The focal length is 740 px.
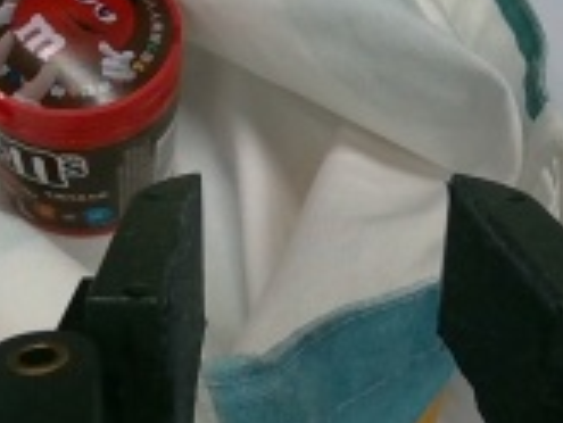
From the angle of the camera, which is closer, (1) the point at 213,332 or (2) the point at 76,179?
(2) the point at 76,179

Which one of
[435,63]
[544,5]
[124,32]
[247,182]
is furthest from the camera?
[544,5]

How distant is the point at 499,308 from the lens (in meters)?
0.086

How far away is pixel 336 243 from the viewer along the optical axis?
245 millimetres

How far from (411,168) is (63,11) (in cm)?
12.6

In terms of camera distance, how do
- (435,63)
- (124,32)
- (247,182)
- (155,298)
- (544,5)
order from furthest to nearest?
(544,5)
(247,182)
(435,63)
(124,32)
(155,298)

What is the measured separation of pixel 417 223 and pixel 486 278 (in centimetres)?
15.9

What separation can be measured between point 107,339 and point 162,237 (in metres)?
0.017

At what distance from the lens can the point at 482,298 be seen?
91mm

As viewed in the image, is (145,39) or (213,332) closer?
(145,39)

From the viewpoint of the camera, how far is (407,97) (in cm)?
24.1

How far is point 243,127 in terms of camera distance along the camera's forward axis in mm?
274

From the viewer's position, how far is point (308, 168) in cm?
26.9

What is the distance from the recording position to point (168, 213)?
0.304ft

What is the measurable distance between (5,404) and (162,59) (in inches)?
6.22

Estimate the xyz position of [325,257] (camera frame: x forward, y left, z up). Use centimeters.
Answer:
(24.3, -1.4, -1.5)

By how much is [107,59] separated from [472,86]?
11.2 cm

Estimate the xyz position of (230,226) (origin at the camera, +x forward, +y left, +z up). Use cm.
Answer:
(26.8, 1.9, -0.5)

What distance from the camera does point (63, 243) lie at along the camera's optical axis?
10.05 inches

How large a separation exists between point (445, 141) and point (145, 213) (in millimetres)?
172

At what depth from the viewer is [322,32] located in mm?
236

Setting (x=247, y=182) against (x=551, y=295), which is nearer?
(x=551, y=295)

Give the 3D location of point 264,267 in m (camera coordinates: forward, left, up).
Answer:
(0.255, 0.006, -0.019)
